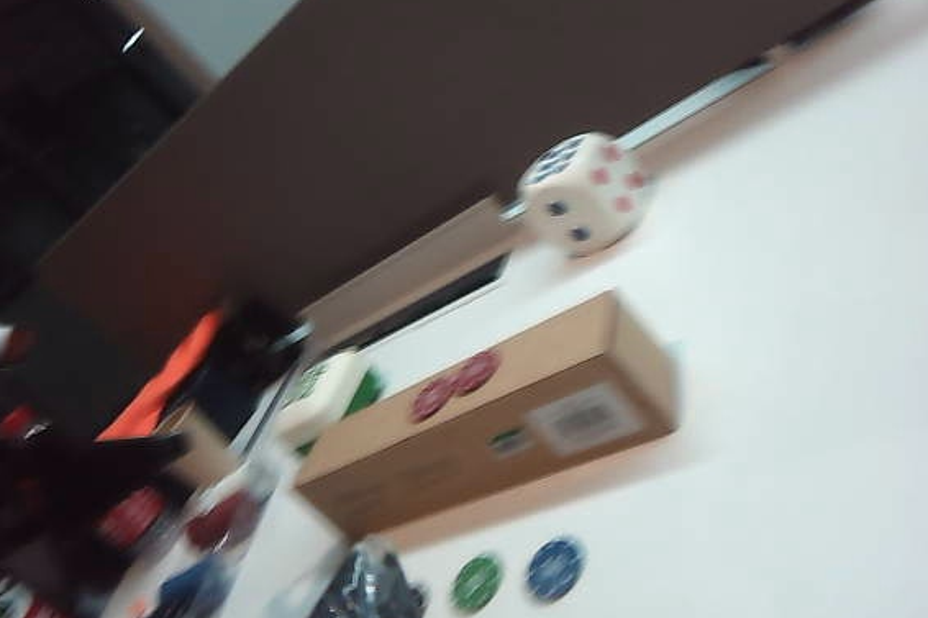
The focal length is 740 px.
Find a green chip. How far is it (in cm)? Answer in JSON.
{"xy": [477, 581], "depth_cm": 44.7}
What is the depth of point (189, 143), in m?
0.951
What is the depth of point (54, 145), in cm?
366.2
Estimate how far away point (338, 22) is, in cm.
79.5
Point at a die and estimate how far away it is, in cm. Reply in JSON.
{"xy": [584, 190], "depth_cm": 63.4}
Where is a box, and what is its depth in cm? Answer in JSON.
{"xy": [581, 389], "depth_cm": 43.1}
